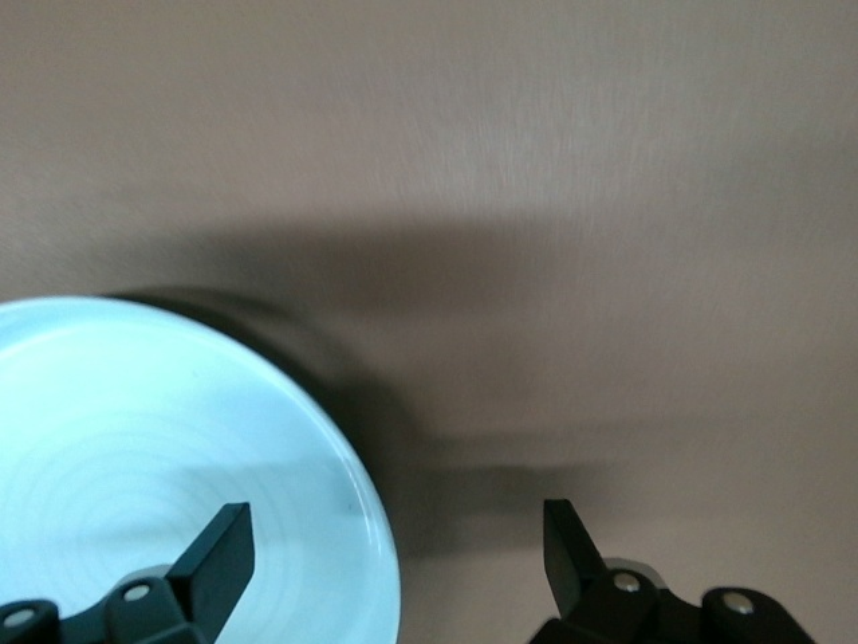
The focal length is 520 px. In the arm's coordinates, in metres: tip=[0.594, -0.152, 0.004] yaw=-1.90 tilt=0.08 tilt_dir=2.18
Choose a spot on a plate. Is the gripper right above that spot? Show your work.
Plate: pixel (134, 443)
Where the gripper would land: (402, 491)
Error right in the picture: about -0.091 m
Error up in the picture: about 0.018 m
Picture right, in the arm's axes = (cos(yaw), sin(yaw)) = (cos(-1.90), sin(-1.90)) = (-0.323, -0.946)
Picture up, in the arm's axes = (-sin(yaw), cos(yaw)) = (0.946, -0.323)
Move = error right * picture right + error up * picture up = -0.091 * (-0.323, -0.946) + 0.018 * (0.946, -0.323) = (0.046, 0.080) m
Target = tip + move = (0.594, -0.152) + (0.046, 0.080) = (0.640, -0.072) m
Distance to move = sqrt(0.046^2 + 0.080^2) = 0.092 m
Lined up (within 0.02 m)? 0.092 >= 0.02, so no
